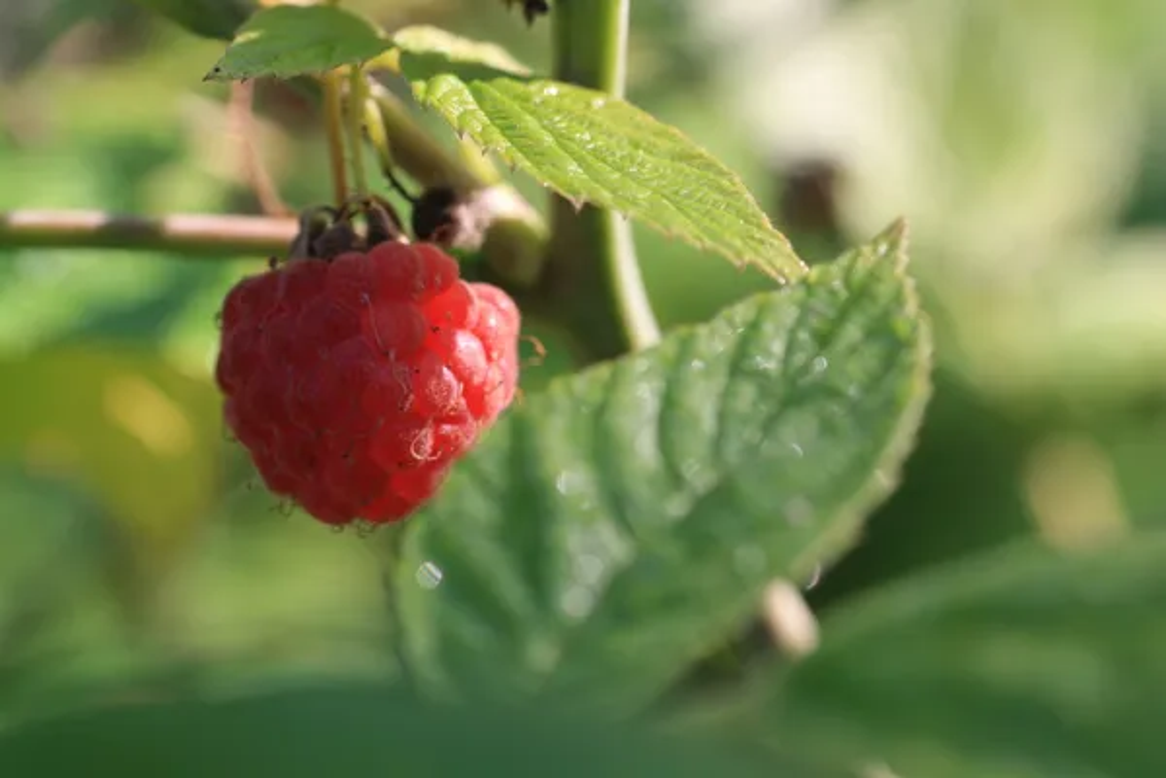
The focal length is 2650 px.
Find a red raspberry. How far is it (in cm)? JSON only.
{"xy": [364, 376], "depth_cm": 17.2}
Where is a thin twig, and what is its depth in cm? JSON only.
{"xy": [251, 150], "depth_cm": 19.7}
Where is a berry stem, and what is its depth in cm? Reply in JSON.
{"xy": [335, 135], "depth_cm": 17.1}
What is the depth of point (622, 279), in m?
0.176
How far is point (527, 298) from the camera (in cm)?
17.9
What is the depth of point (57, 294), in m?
0.226
